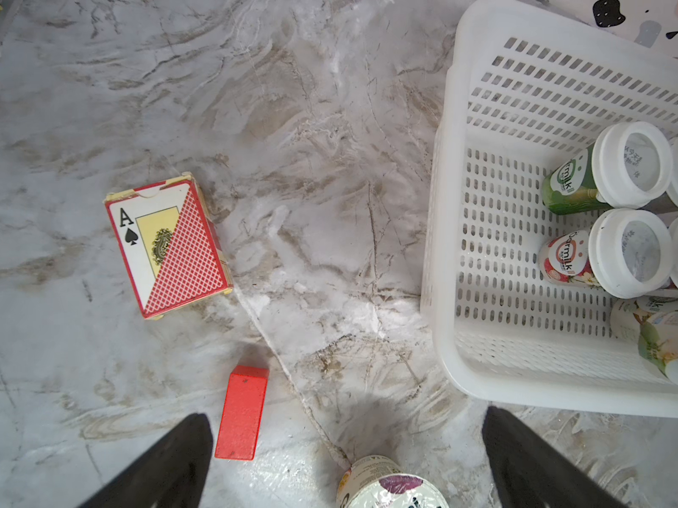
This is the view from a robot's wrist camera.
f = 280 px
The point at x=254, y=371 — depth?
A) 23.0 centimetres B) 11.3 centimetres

A

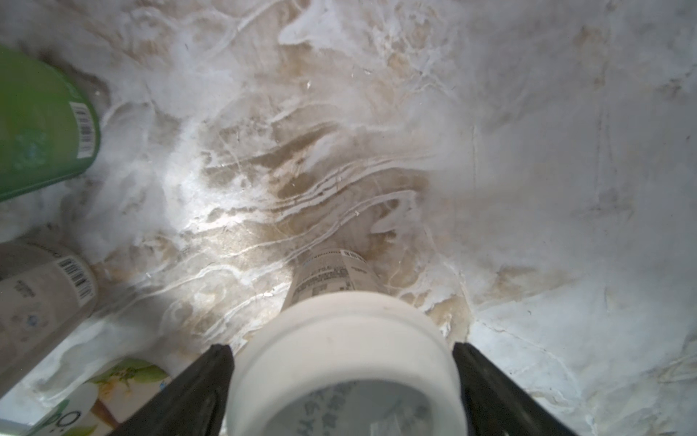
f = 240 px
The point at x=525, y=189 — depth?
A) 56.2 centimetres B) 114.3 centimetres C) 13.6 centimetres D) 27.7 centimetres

C

